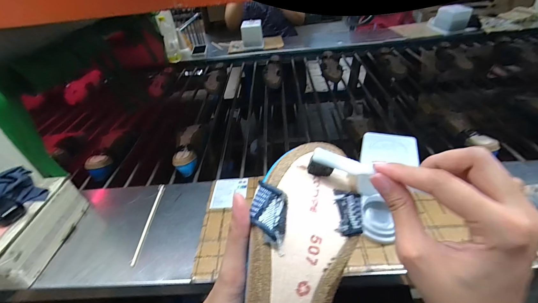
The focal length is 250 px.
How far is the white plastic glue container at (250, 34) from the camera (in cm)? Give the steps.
Endpoints: (252, 19), (252, 49)
Physical size: about 15.8 cm
Size in pixels = 49 - 19 = 30 px
Distance from the camera = focal length * physical size / size in pixels = 250 * 15.8 / 30 = 131.7 cm
